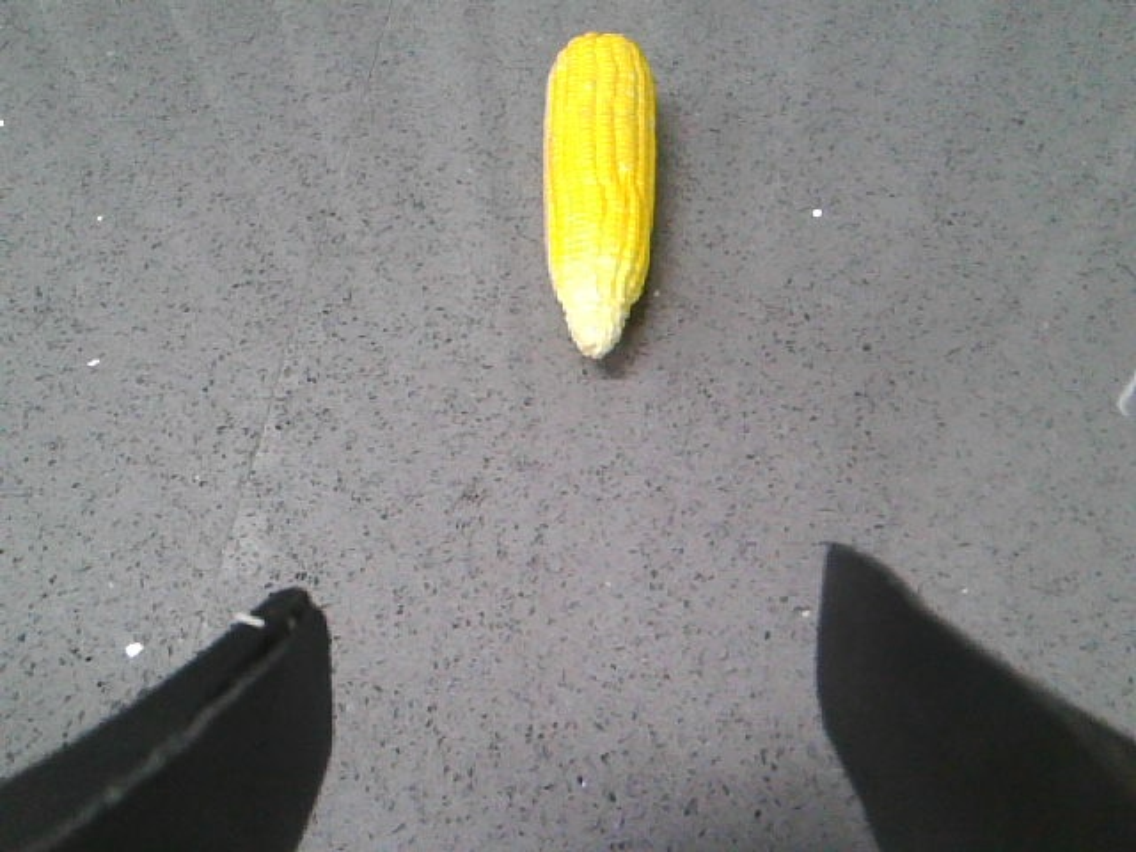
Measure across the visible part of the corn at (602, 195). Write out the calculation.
True size ≈ 4.5 cm
Edge pixels: (545, 195), (654, 195)
Size in pixels = 654 − 545 = 109 px
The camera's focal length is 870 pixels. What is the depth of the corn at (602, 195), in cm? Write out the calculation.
Depth = focal length × true size ÷ size in pixels = 870 × 4.5 ÷ 109 = 35.9 cm
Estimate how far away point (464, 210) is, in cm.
41.2
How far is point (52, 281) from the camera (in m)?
0.391
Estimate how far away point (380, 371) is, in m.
0.355
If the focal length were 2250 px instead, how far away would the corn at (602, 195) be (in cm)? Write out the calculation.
Depth = focal length × true size ÷ size in pixels = 2250 × 4.5 ÷ 109 = 92.9 cm
